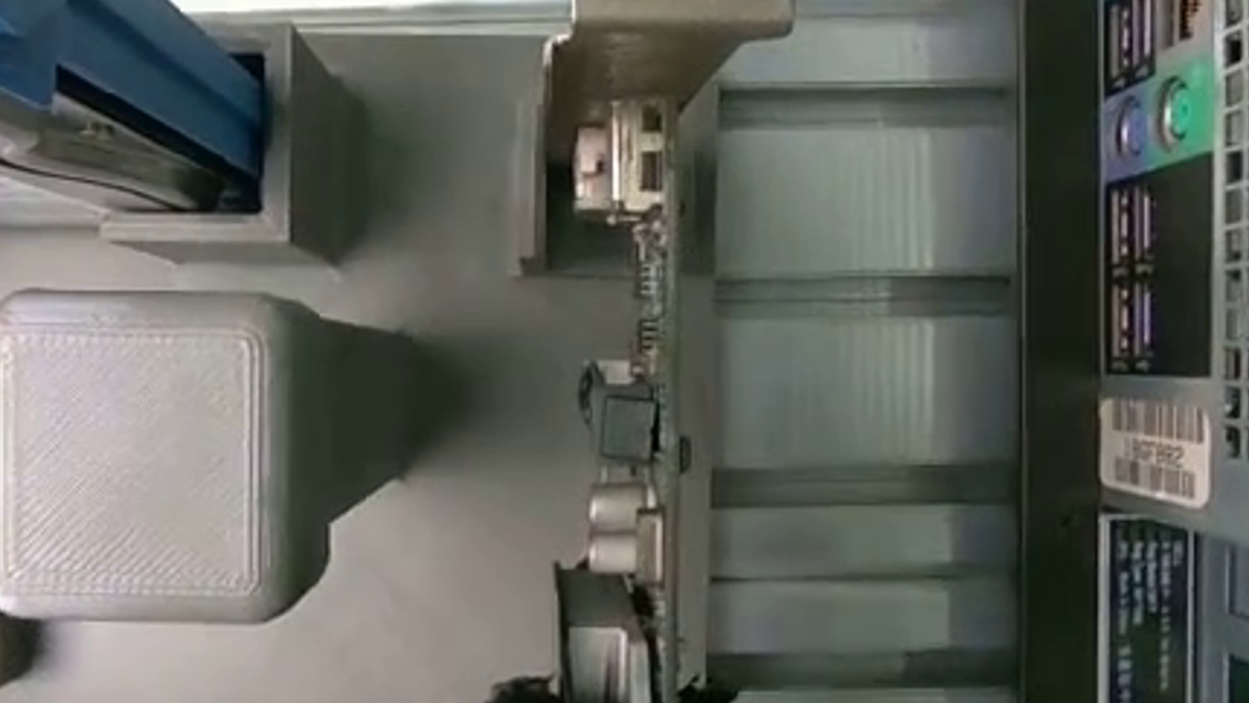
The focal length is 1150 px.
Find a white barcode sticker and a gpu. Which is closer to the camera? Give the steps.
White barcode sticker: at (1157, 448), depth ≈ 19.8 cm
Gpu: at (637, 527), depth ≈ 14.8 cm
Depths: 14.8 < 19.8
Answer: gpu
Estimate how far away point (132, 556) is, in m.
0.094
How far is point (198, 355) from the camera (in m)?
0.093
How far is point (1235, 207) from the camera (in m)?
0.177
